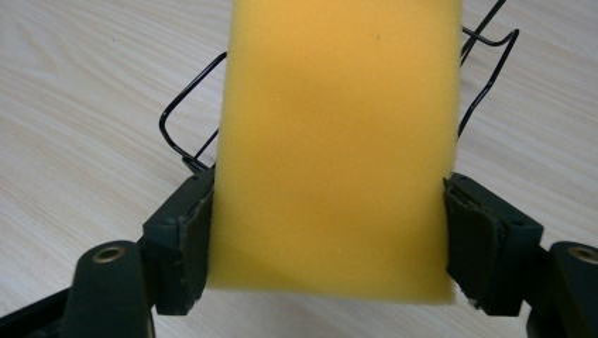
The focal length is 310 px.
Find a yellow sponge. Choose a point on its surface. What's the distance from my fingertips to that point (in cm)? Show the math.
Where the fingertips would meet: pixel (322, 186), depth ≈ 11.2 cm
Yellow sponge: pixel (339, 123), depth ≈ 8.8 cm
Ahead = object depth - fingertip depth = 8.8 - 11.2 = -2.4 cm
Right of the fingertips ≈ 0.3 cm
Down from the fingertips ≈ -2.0 cm
Straight-line distance = √(ahead² + right² + down²) = √((-2.4)² + 0.3² + (-2.0)²) = 3.1 cm
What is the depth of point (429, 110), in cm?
8.8
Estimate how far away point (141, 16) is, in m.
0.273
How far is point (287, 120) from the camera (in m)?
0.088
